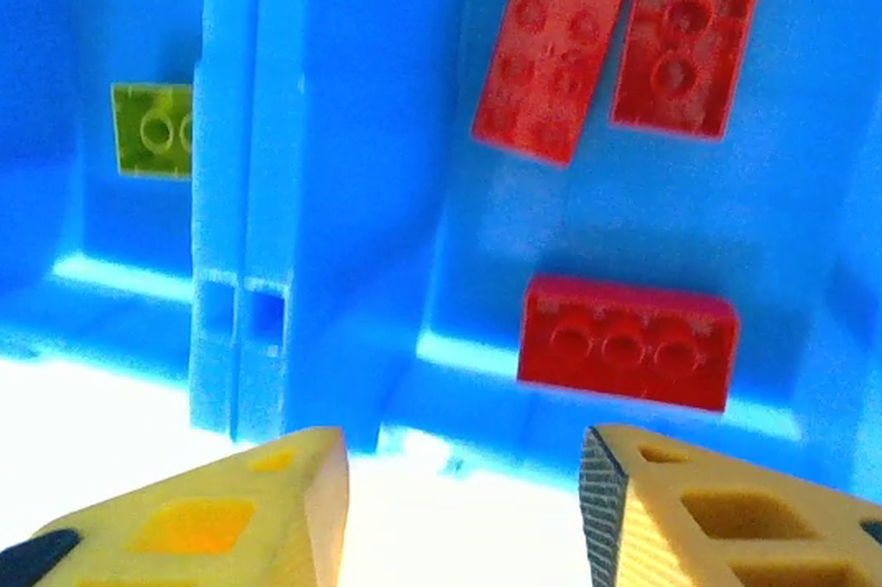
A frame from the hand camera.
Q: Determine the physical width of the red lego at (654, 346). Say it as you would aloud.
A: thirty-three millimetres
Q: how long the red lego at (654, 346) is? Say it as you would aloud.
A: sixty-three millimetres
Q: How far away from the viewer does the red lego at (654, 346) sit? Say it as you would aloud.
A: one hundred ninety-eight millimetres
